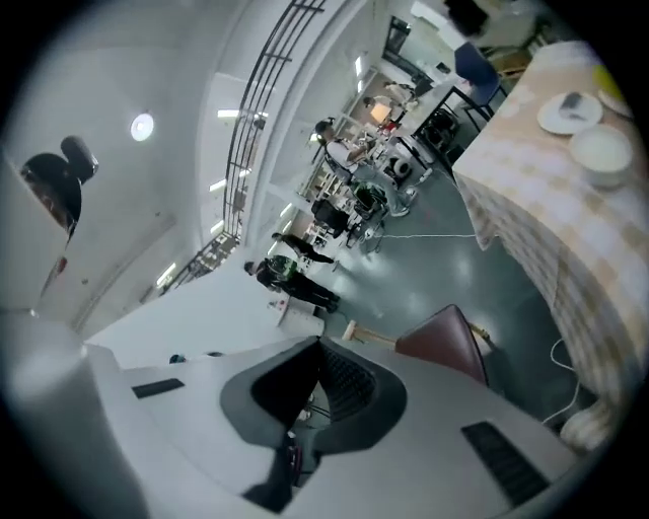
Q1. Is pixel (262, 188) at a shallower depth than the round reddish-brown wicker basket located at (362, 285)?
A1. I can't find the round reddish-brown wicker basket in this picture.

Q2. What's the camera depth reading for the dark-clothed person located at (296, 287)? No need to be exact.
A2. 2.3 metres.

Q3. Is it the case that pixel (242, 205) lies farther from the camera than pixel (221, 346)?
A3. Yes.

